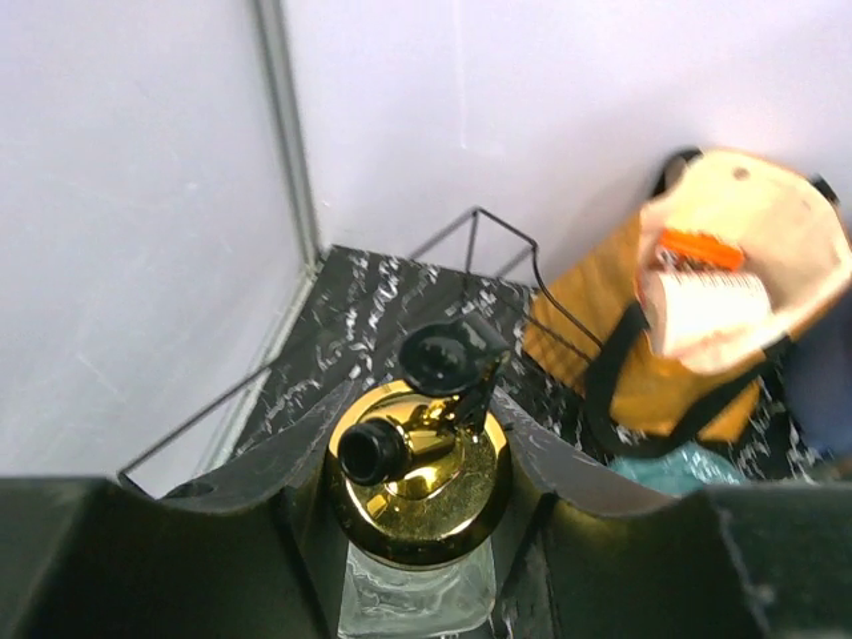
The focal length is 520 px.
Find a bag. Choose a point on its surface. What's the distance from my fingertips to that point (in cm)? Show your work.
Where the fingertips would meet: pixel (421, 391), depth: about 14.9 cm
Bag: pixel (732, 193), depth: about 62.4 cm
Ahead = object depth - fingertip depth = 62.4 - 14.9 = 47.5 cm
Right of the fingertips: about 37.2 cm
Down from the fingertips: about -17.8 cm
Straight-line distance = sqrt(ahead^2 + right^2 + down^2) = sqrt(47.5^2 + 37.2^2 + (-17.8)^2) = 62.9 cm
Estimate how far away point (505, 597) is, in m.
0.100
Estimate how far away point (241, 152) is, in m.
0.613
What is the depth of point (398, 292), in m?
0.820
